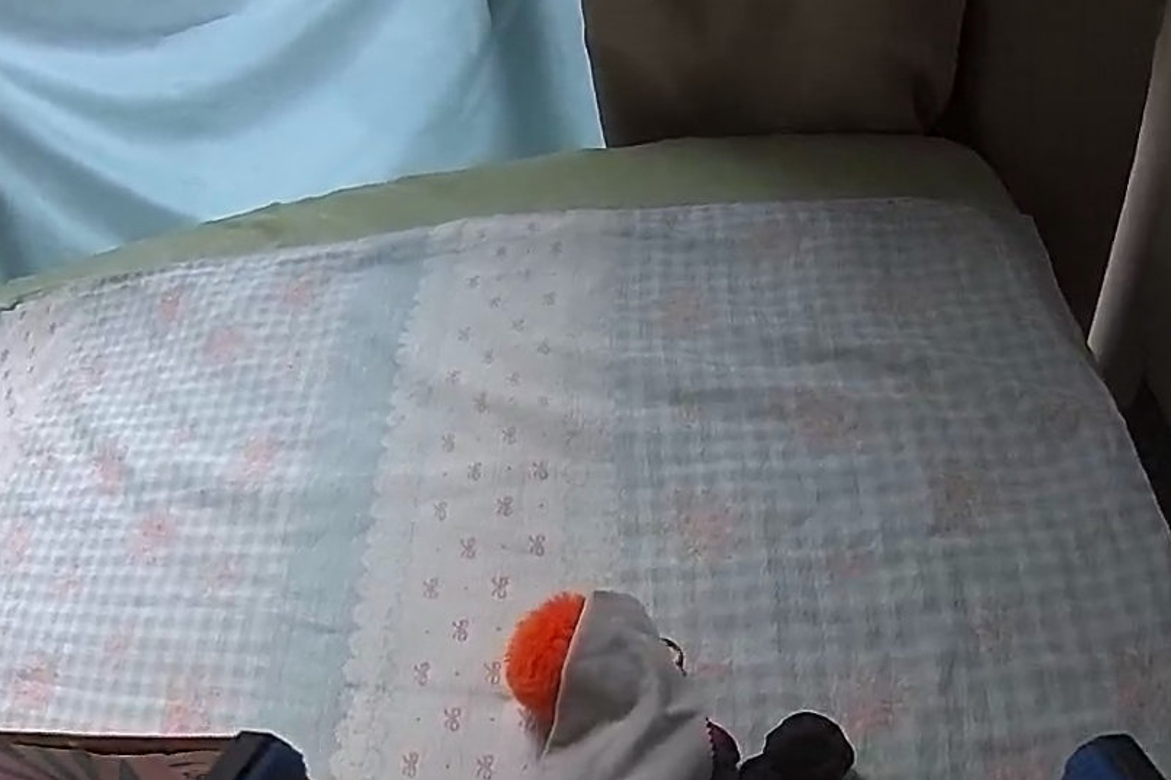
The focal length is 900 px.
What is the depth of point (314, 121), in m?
1.04
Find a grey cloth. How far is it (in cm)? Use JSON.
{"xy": [624, 766], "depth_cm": 44.2}
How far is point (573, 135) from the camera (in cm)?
110.4
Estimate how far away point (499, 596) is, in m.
0.56
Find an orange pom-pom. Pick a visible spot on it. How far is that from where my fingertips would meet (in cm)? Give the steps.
Where the fingertips would meet: pixel (686, 738), depth: about 12.9 cm
Orange pom-pom: pixel (544, 635), depth: about 47.9 cm
Ahead = object depth - fingertip depth = 47.9 - 12.9 = 35.0 cm
Right of the fingertips: about -7.4 cm
Down from the fingertips: about 4.2 cm
Distance = sqrt(ahead^2 + right^2 + down^2) = sqrt(35.0^2 + (-7.4)^2 + 4.2^2) = 36.0 cm
